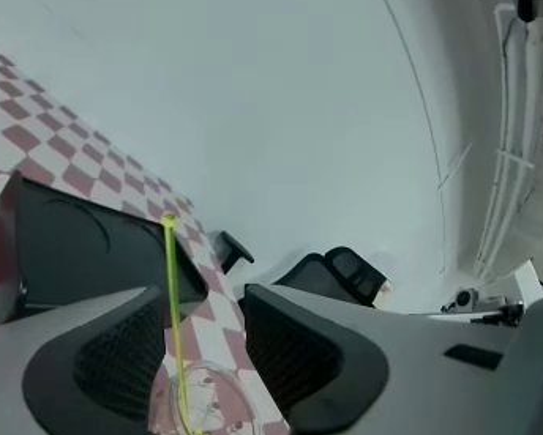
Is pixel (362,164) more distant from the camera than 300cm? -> no
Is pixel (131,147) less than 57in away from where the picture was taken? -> yes
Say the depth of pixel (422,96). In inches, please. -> 54.1in or so.
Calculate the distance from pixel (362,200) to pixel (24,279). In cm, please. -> ~159.5cm
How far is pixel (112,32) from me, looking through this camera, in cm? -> Maybe 46.9cm.
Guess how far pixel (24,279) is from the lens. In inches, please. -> 4.0in, roughly.
